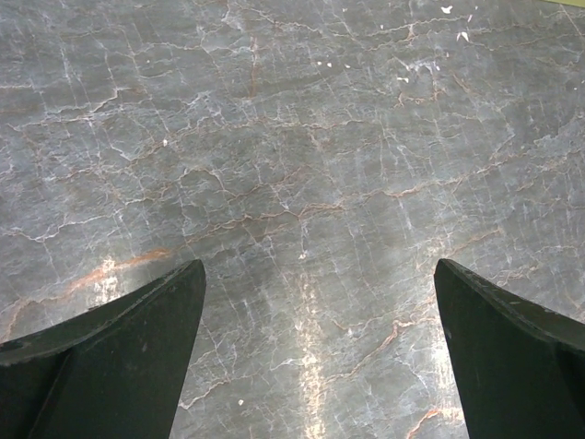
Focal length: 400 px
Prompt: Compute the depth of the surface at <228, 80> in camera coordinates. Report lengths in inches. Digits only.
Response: 10.0

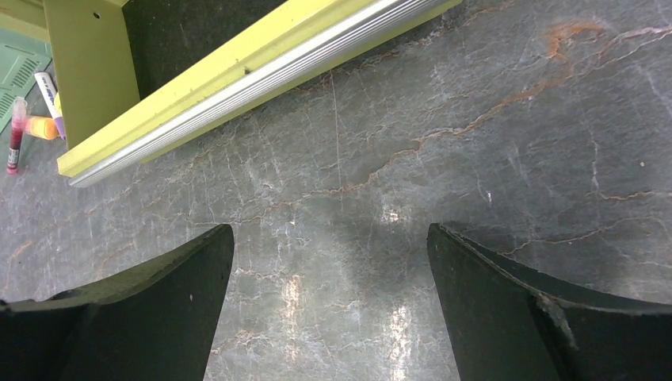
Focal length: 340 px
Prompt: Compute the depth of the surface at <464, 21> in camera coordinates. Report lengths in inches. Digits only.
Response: 5.9

